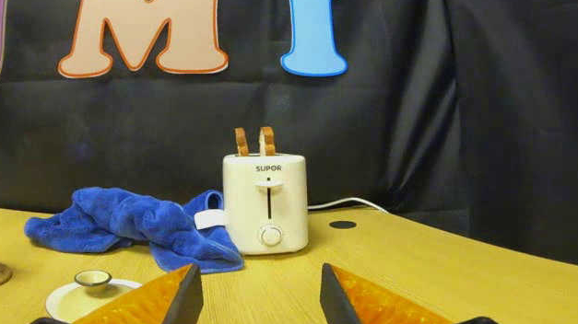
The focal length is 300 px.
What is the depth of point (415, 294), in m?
0.271
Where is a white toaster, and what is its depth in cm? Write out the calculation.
Position in the image: (265, 201)
Edge pixels: (224, 205), (306, 203)
Apparent size = √((306 - 224)² + (205 - 203)²) = 82 px
Actual size ≈ 12.8 cm
Depth = focal length × actual size / apparent size = 300 × 12.8 / 82 = 46.8 cm
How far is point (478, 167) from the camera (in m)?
0.617
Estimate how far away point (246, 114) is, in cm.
66.7
